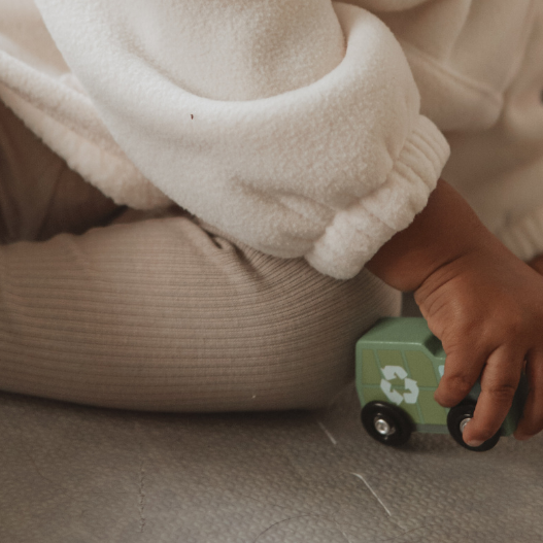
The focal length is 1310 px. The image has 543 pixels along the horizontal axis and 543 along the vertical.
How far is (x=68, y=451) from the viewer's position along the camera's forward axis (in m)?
0.57

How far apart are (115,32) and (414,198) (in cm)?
15

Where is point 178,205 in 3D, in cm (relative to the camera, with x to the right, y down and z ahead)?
(-5, -3, 65)

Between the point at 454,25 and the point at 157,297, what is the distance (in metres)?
0.22

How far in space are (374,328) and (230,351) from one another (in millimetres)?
68

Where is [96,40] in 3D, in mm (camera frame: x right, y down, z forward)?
(-78, -103, 577)

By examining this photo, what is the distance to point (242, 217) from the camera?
57 cm

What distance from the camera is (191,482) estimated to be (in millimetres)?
556

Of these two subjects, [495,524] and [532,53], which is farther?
[532,53]

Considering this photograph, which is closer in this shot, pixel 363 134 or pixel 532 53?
pixel 363 134

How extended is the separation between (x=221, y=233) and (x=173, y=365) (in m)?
0.07

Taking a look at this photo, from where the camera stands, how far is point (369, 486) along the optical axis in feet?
1.86

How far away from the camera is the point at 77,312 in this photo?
0.60 metres

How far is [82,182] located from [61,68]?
6cm

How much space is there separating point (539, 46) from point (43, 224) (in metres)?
0.31

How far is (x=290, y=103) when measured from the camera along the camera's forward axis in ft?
1.78

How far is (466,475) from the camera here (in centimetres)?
59

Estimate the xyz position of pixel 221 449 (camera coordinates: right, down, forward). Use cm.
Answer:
(-2, 8, 59)

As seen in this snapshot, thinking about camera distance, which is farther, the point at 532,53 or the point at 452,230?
the point at 532,53

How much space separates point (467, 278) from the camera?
0.57 meters

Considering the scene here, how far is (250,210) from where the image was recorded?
0.57 metres
